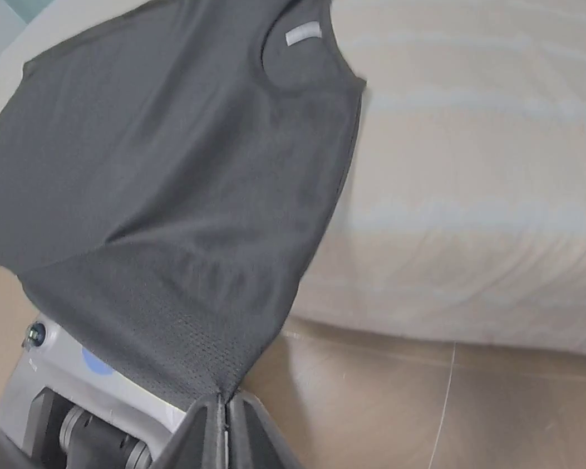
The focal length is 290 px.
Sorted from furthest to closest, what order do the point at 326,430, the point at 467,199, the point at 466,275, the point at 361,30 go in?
the point at 326,430 > the point at 361,30 > the point at 466,275 > the point at 467,199

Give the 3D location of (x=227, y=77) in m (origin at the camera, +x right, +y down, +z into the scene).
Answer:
(-0.047, -0.125, 0.209)

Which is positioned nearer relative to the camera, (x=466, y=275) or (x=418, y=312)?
(x=466, y=275)

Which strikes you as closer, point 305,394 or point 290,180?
point 290,180

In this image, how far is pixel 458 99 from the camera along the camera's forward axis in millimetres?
173

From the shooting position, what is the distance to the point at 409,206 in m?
0.164

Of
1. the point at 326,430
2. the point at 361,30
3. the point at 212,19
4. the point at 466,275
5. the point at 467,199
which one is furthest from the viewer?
the point at 326,430

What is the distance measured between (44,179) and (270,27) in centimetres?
27.9

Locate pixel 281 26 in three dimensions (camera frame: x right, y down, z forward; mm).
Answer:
(-2, -194, 241)

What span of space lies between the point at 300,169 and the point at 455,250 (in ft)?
0.336

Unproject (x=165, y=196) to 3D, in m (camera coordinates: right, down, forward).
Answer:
(-0.080, -0.025, 0.170)

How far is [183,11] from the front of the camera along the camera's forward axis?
0.959 feet

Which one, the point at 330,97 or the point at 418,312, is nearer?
the point at 330,97

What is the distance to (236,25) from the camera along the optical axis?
0.256 metres

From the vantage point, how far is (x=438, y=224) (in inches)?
6.37

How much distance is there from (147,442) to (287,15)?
50.3cm

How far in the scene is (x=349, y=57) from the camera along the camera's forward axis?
0.208 meters

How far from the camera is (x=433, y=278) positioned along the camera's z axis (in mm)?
190

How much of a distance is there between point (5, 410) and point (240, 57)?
0.649m

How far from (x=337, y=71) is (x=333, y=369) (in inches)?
18.57

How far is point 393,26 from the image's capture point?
8.56 inches

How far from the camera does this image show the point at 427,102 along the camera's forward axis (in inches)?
6.93

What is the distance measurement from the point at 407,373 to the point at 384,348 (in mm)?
61
